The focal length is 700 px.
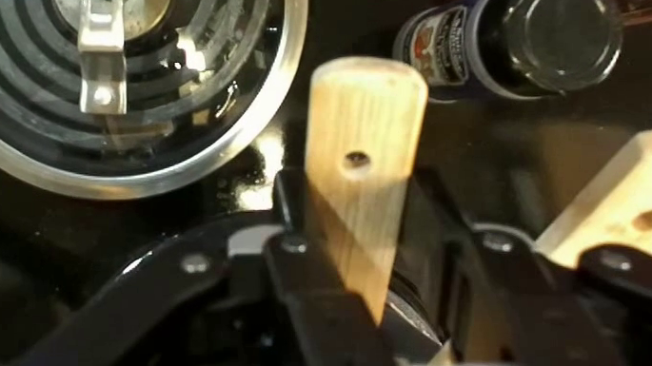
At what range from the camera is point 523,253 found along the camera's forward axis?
0.132m

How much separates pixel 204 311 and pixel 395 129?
6.1 centimetres

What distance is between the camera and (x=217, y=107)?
32.1cm

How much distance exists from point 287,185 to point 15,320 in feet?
0.735

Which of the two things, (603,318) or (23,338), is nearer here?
(603,318)

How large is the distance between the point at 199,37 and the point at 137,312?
0.757 feet

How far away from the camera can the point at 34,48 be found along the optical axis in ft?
0.982

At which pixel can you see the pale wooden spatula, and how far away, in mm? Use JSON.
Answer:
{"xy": [368, 101], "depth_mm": 149}

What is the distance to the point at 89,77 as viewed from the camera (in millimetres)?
288

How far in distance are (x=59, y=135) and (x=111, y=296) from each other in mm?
217

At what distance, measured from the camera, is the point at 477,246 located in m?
0.137

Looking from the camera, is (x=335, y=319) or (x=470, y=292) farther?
(x=470, y=292)

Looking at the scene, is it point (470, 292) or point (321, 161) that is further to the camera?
point (321, 161)

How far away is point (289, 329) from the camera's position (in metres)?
0.099

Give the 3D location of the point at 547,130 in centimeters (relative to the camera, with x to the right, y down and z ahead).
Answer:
(11.7, -2.9, 39.3)

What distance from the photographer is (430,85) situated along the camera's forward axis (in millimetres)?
321

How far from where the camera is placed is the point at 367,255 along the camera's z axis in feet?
0.558

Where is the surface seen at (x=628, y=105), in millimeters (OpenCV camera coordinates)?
(162, -43, 403)
